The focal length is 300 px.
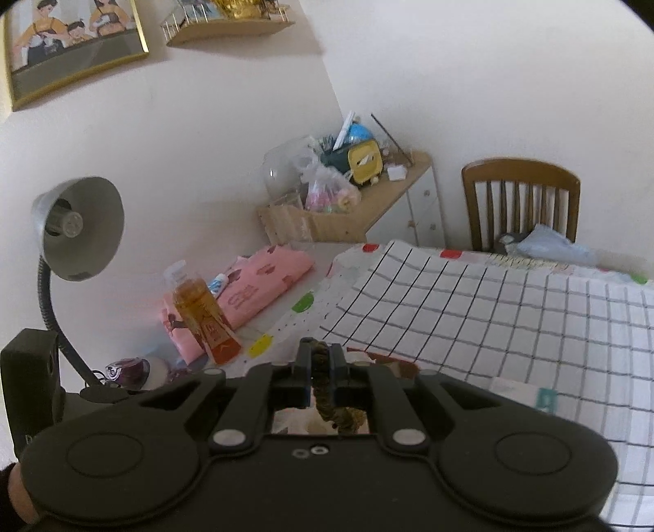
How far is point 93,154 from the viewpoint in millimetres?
517

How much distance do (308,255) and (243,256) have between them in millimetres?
292

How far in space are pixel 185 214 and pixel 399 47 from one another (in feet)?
3.102

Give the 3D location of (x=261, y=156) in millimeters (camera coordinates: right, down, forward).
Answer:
(-189, -385, 893)

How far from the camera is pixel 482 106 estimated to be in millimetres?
830

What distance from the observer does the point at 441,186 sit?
1119 mm

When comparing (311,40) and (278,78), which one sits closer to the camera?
(278,78)

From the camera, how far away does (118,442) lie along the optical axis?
0.149 ft

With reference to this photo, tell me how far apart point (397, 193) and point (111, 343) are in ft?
2.881

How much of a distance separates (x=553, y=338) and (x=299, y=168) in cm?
67.5

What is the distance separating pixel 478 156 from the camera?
3.129ft

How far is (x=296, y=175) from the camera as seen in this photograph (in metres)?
0.805

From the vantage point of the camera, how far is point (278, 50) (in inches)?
34.21

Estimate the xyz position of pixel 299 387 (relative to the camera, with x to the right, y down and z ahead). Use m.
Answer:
(-0.007, 0.034, 0.091)

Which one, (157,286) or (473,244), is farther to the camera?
(473,244)

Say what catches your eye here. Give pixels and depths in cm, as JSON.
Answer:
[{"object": "wooden chair", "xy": [521, 197], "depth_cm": 88.9}, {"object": "grey desk lamp", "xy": [78, 229], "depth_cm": 31.5}]

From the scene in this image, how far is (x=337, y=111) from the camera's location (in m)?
1.142
